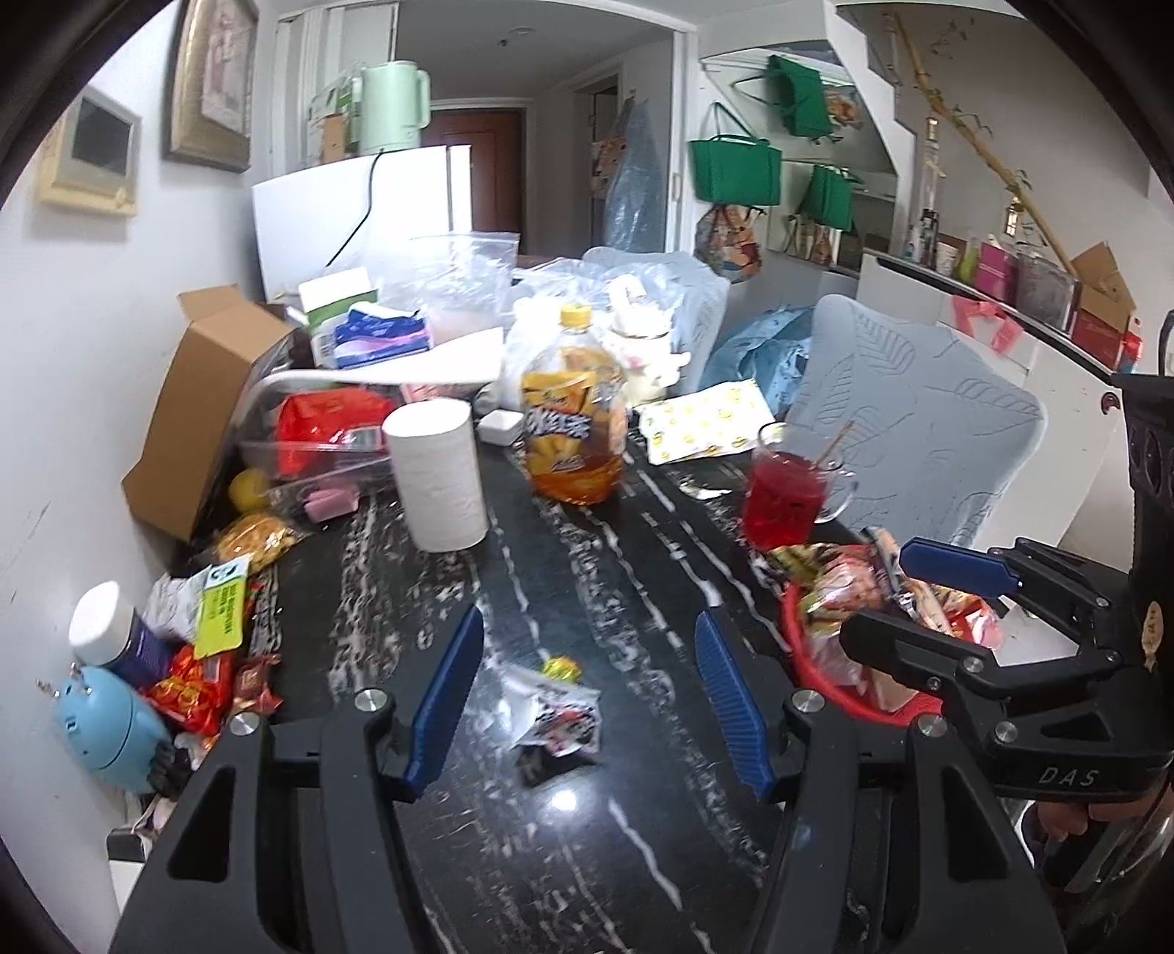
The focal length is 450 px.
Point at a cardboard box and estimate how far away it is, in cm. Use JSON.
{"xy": [230, 339], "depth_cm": 32.1}
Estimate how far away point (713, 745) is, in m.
0.27
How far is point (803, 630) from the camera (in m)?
0.27
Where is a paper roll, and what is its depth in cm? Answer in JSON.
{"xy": [430, 435], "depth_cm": 34.0}
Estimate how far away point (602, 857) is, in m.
0.21
